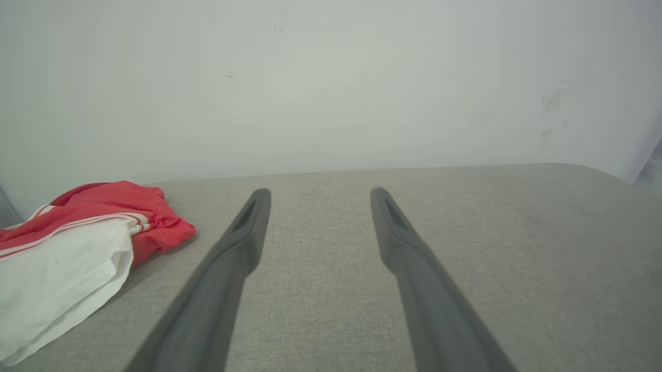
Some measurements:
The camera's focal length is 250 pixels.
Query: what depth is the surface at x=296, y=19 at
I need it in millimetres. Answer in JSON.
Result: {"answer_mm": 504}
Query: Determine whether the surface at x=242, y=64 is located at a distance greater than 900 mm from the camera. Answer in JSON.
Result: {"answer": false}
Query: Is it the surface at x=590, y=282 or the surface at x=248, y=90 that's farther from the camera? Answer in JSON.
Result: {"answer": "surface at x=248, y=90"}
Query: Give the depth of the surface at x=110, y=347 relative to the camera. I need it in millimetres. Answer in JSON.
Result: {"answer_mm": 192}
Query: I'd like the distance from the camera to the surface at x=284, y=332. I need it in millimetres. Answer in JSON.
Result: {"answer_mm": 206}
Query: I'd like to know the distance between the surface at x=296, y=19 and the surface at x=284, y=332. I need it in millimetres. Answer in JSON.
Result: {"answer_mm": 540}
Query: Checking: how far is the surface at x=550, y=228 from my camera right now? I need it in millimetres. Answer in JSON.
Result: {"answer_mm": 327}
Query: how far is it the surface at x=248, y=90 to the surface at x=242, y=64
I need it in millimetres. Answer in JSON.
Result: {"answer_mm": 54}
